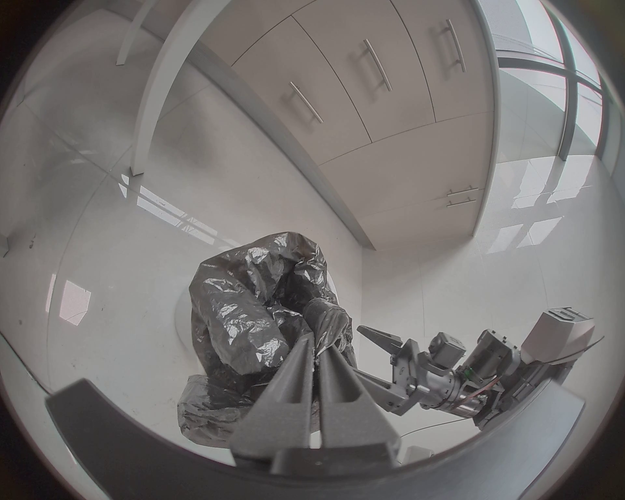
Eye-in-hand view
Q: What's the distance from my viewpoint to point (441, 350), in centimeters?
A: 14.3cm
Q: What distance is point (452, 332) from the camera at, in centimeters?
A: 69.4cm
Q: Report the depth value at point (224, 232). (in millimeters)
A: 388mm
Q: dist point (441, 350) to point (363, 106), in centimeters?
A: 58.7cm
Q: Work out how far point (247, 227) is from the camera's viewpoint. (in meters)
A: 0.452m
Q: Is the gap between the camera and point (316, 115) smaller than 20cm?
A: nope
